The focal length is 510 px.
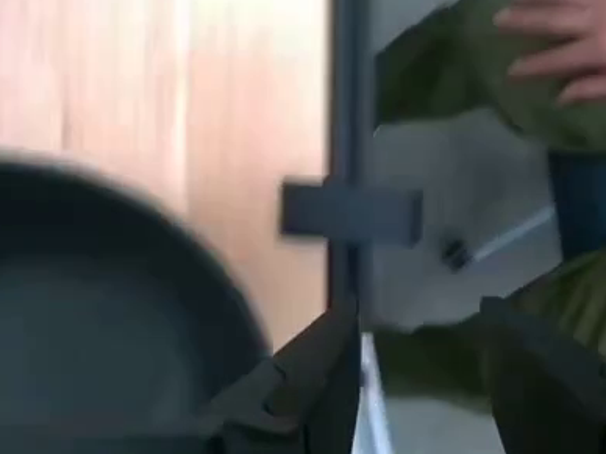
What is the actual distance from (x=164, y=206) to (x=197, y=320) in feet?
0.169

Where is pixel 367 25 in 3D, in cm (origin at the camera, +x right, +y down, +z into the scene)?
(3.1, -9.5, 23.7)

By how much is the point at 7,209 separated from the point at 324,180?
0.125 metres

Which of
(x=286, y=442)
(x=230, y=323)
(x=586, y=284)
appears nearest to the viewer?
(x=286, y=442)

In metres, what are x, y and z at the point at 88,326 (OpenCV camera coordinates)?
(-0.089, 0.042, 0.228)

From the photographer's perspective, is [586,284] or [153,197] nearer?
[153,197]

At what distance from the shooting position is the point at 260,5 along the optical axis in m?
0.229

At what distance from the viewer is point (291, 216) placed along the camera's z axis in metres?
0.235

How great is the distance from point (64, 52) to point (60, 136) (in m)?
0.034

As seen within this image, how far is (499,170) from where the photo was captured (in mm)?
896

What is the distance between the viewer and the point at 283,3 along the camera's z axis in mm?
230

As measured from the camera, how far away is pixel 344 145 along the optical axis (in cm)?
23.9

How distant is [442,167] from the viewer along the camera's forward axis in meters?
0.891

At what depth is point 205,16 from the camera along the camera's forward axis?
22.6 cm

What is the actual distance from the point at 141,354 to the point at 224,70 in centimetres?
12.9

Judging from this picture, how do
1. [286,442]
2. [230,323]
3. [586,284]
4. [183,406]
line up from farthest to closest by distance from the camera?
[586,284], [183,406], [230,323], [286,442]

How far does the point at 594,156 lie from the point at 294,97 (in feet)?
1.320

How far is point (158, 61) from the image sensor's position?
225mm

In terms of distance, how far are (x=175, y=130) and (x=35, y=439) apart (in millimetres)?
201

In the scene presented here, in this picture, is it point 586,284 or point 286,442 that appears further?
point 586,284

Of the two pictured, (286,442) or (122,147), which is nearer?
(286,442)

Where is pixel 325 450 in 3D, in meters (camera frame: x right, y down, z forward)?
(0.003, 0.031, 0.070)

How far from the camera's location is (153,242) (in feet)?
0.692
